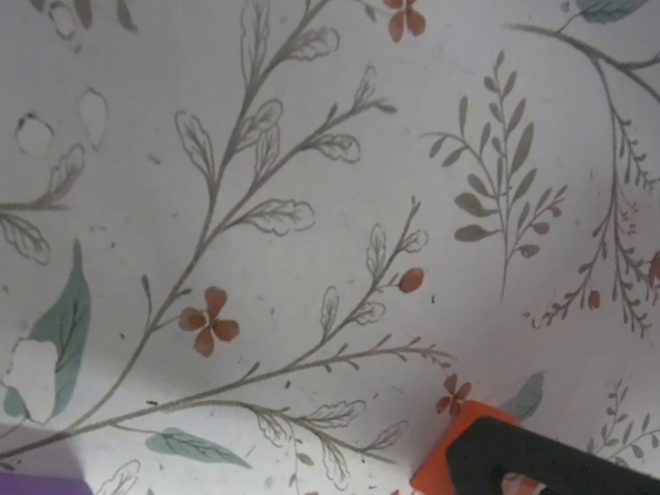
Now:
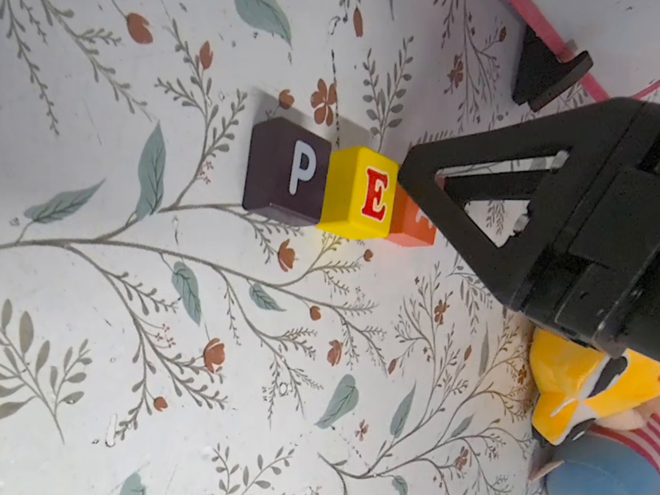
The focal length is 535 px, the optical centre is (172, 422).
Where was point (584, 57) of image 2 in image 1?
out of view
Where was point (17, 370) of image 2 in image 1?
[499, 191]
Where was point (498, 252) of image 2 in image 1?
moved
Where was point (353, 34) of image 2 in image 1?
out of view
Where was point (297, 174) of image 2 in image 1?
out of view
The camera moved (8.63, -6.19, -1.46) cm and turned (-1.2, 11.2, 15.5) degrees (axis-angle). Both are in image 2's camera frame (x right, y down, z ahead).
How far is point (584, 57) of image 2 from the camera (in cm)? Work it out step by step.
In image 1: out of view, so can't triangulate
Depth ~ 27.9 cm
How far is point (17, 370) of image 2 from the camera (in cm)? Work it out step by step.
In image 1: (499, 191)
Lens distortion: small, but non-square pixels can throw off triangulation
Depth ~ 16.5 cm
